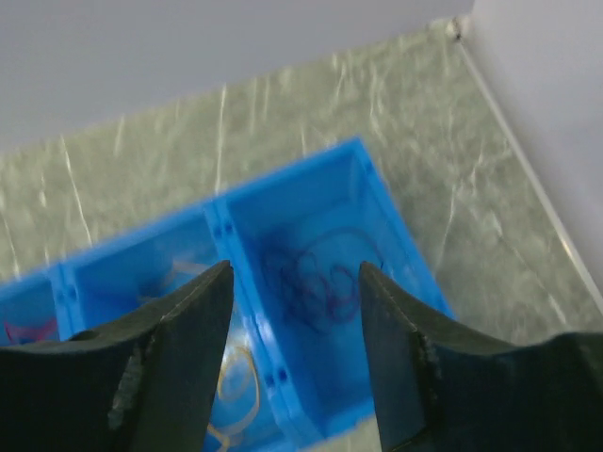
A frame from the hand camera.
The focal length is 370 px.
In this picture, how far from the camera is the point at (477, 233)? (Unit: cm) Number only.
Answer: 42.7
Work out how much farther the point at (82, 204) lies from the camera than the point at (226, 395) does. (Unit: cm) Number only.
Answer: 9.5
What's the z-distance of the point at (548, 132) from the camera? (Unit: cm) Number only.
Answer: 44.3
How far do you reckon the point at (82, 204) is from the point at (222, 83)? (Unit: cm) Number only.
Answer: 25.0
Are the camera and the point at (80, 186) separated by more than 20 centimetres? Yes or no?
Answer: Yes.
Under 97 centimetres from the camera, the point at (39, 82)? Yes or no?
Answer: Yes.
